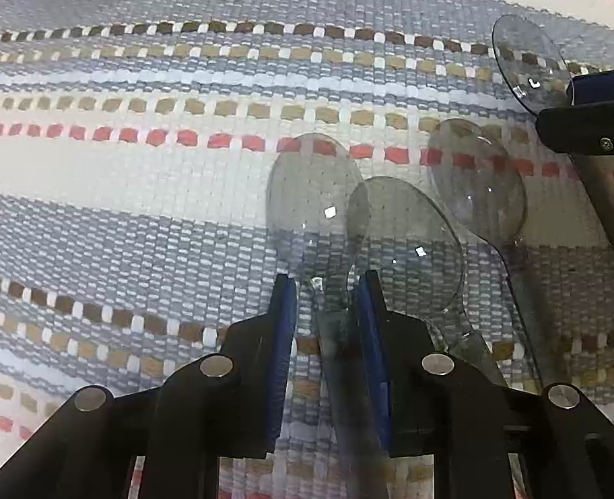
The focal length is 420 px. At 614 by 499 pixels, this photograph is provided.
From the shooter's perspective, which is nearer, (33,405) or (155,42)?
(33,405)

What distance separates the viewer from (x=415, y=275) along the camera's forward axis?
13.6 centimetres

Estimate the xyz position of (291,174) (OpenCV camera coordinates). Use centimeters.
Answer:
(-0.5, -2.7, 14.6)

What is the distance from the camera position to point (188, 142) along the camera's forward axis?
0.150 metres

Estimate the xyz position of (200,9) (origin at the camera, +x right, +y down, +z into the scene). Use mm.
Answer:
(-52, -111, 166)

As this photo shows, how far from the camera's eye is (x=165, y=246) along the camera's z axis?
141mm

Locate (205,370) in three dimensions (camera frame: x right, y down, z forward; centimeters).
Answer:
(-2.1, 2.5, 8.1)

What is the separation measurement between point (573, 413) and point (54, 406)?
16.1 cm

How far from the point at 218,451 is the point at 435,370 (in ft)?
0.151

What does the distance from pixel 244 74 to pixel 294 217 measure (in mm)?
65

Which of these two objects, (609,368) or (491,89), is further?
(491,89)

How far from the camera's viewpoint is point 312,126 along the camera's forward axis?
0.493 ft

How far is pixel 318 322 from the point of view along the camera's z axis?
0.439ft

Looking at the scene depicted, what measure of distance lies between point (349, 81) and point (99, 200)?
11.1 cm

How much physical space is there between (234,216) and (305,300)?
0.125 ft

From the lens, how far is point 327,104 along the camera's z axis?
0.152m

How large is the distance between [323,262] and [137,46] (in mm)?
130

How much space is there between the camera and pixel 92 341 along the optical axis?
0.133m

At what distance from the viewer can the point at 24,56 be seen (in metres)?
0.164

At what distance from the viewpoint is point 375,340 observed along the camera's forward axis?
0.092m

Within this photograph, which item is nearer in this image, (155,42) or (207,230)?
(207,230)
